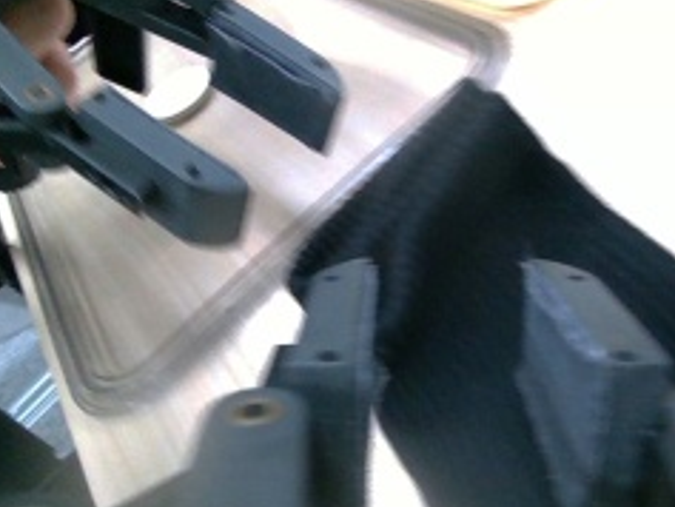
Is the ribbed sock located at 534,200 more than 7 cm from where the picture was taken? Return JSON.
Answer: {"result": true}
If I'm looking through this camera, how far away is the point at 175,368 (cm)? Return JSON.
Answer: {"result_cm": 20.8}
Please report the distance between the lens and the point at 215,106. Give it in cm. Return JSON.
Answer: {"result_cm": 30.1}
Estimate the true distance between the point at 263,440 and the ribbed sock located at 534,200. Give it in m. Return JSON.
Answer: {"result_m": 0.133}
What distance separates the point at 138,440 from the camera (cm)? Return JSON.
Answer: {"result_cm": 20.2}
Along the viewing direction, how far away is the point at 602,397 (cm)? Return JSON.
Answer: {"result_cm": 6.9}
